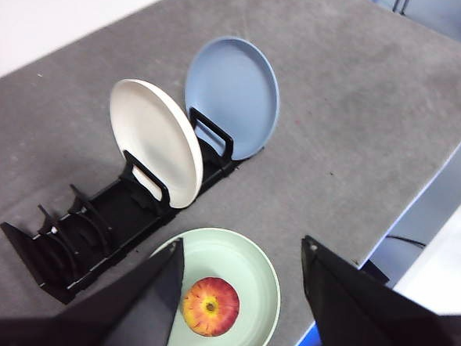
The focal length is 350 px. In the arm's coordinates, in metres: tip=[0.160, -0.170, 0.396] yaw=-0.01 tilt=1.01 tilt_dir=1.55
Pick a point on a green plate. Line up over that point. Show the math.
Green plate: pixel (249, 263)
Where the gripper would land: below the picture
Offset right in the picture ≈ 0.011 m
Offset up in the picture ≈ 0.159 m
Picture right, in the arm's axes = (cos(yaw), sin(yaw)) = (cos(-0.01), sin(-0.01)) = (1.000, -0.010)
Picture up, in the arm's axes = (-sin(yaw), cos(yaw)) = (0.010, 1.000)
Move = offset right × picture right + offset up × picture up = 0.011 × (1.000, -0.010) + 0.159 × (0.010, 1.000) = (0.013, 0.159) m
New position = tip + move = (0.160, -0.170) + (0.013, 0.159) = (0.173, -0.011) m
Distance to move = √(0.013² + 0.159²) = 0.160 m
Lined up before moving (within 0.02 m)? 0.160 ≥ 0.02, so no
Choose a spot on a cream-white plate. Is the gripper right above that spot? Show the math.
Cream-white plate: pixel (155, 142)
Where the gripper would land: below the picture
Offset right in the picture ≈ -0.132 m
Offset up in the picture ≈ 0.320 m
Picture right, in the arm's axes = (cos(yaw), sin(yaw)) = (cos(-0.01), sin(-0.01)) = (1.000, -0.010)
Picture up, in the arm's axes = (-sin(yaw), cos(yaw)) = (0.010, 1.000)
Move = offset right × picture right + offset up × picture up = -0.132 × (1.000, -0.010) + 0.320 × (0.010, 1.000) = (-0.129, 0.321) m
New position = tip + move = (0.160, -0.170) + (-0.129, 0.321) = (0.031, 0.151) m
Distance to move = √((-0.129)² + 0.321²) = 0.346 m
Lined up (within 0.02 m)? 0.346 ≥ 0.02, so no
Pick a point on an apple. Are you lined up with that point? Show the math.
Apple: pixel (211, 306)
Where the gripper would land: below the picture
Offset right in the picture ≈ -0.037 m
Offset up in the picture ≈ 0.080 m
Picture right, in the arm's axes = (cos(yaw), sin(yaw)) = (cos(-0.01), sin(-0.01)) = (1.000, -0.010)
Picture up, in the arm's axes = (-sin(yaw), cos(yaw)) = (0.010, 1.000)
Move = offset right × picture right + offset up × picture up = -0.037 × (1.000, -0.010) + 0.080 × (0.010, 1.000) = (-0.036, 0.080) m
New position = tip + move = (0.160, -0.170) + (-0.036, 0.080) = (0.124, -0.090) m
Distance to move = √((-0.036)² + 0.080²) = 0.088 m
Lined up (within 0.02 m)? 0.088 ≥ 0.02, so no
